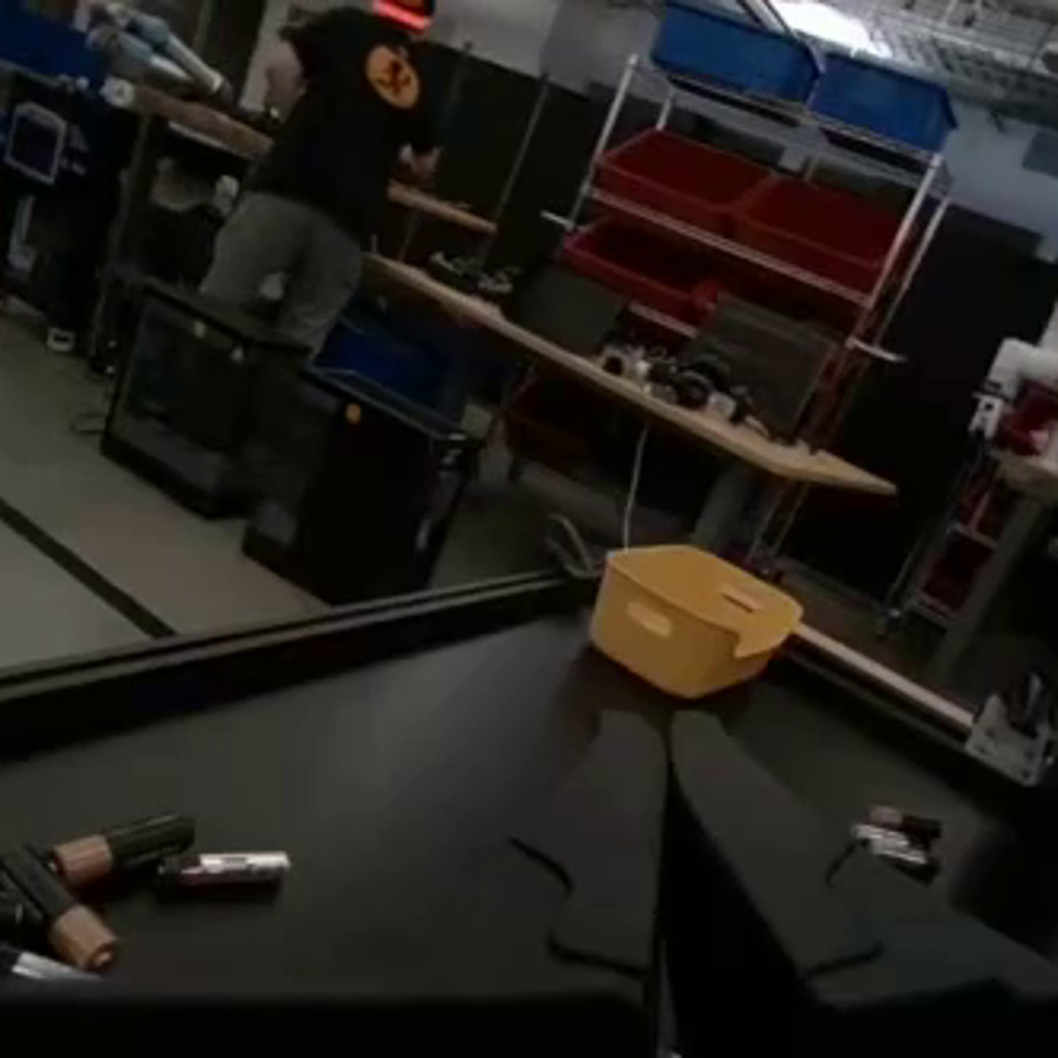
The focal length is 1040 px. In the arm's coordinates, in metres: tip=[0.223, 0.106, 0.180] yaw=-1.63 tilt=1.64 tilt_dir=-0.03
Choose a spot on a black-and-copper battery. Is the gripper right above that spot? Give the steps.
Black-and-copper battery: at (125, 852)
Spot straight below the gripper: below the picture
Gap right in the picture ≈ -0.085 m
Gap up in the picture ≈ 0.191 m
Picture right, in the arm's axes = (cos(yaw), sin(yaw)) = (cos(-1.63), sin(-1.63)) = (-0.059, -0.998)
Picture up, in the arm's axes = (-sin(yaw), cos(yaw)) = (0.998, -0.059)
Move = gap right * picture right + gap up * picture up = -0.085 * (-0.059, -0.998) + 0.191 * (0.998, -0.059) = (0.196, 0.074) m
Target = tip + move = (0.223, 0.106) + (0.196, 0.074) = (0.419, 0.180) m
Distance to move = sqrt(0.196^2 + 0.074^2) = 0.210 m
Lined up (within 0.02 m)? 0.210 >= 0.02, so no
